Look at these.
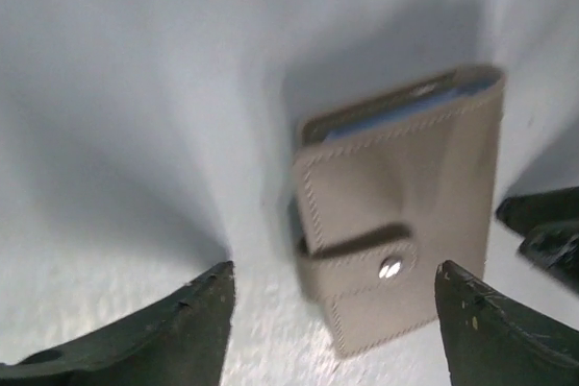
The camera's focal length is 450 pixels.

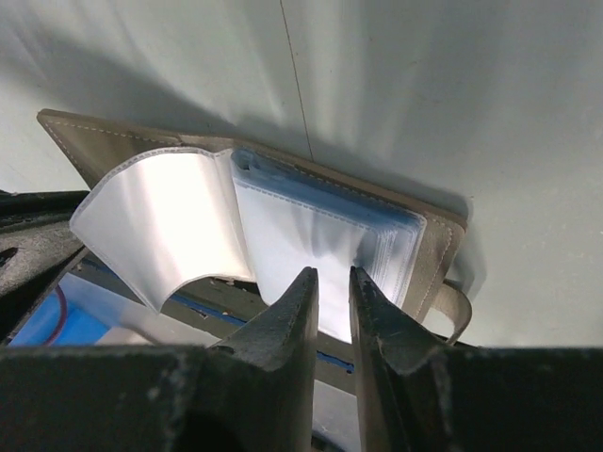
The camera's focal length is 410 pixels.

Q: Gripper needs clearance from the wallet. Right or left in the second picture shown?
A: Right
